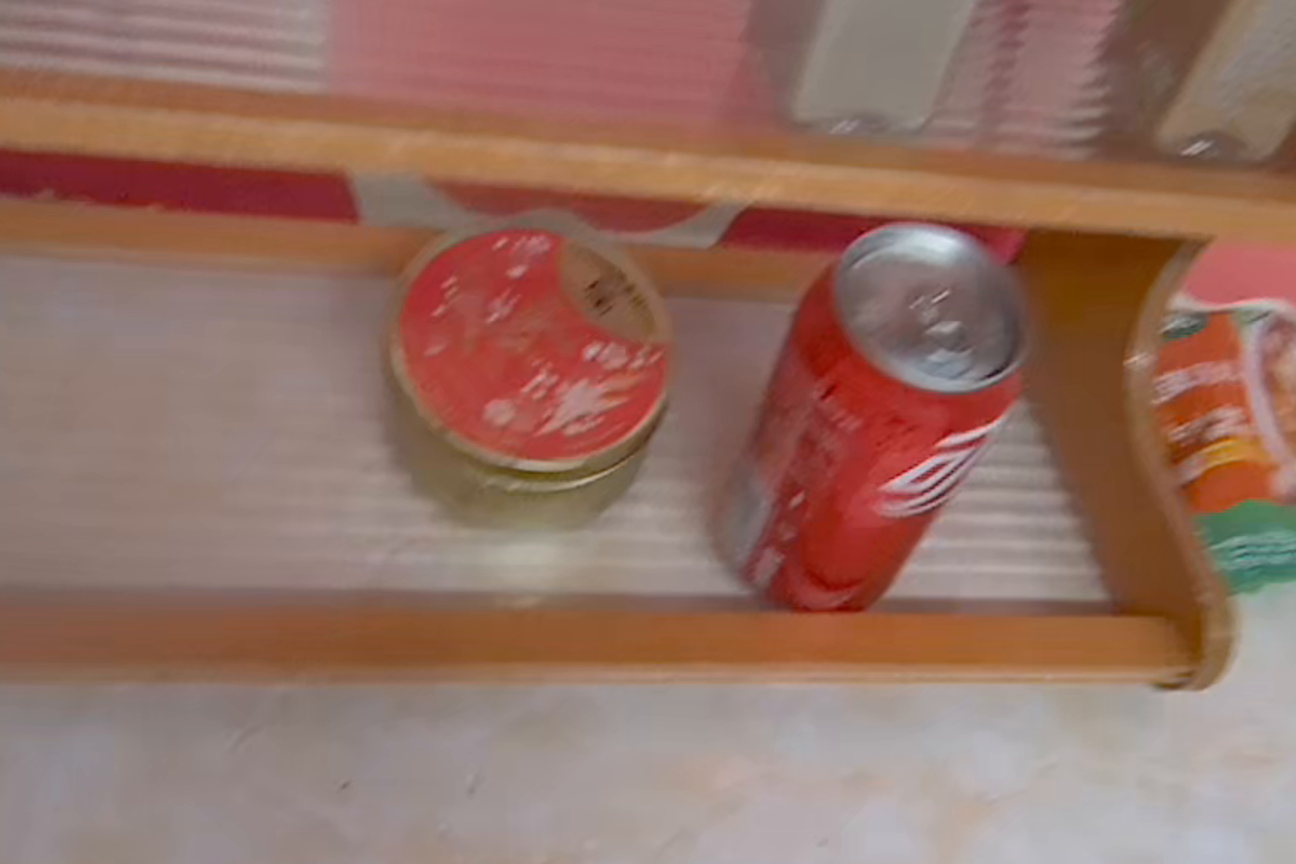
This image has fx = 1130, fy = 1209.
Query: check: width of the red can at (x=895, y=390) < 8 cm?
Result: Yep
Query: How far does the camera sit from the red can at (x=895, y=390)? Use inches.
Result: 11.4 in
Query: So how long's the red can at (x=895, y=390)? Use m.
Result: 0.119 m
